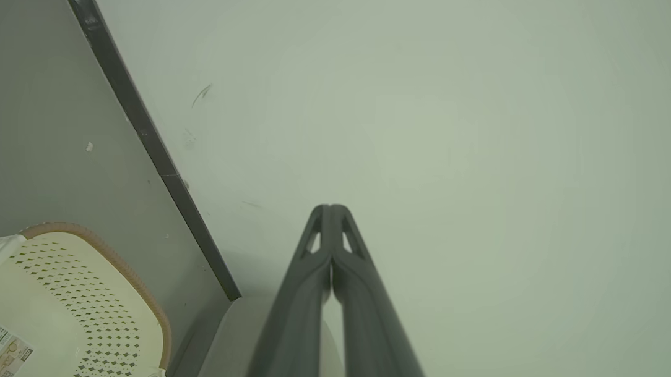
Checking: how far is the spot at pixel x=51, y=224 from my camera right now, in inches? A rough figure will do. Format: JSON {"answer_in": 12}
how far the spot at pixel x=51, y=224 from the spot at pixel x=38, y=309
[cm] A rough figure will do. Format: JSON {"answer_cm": 19}
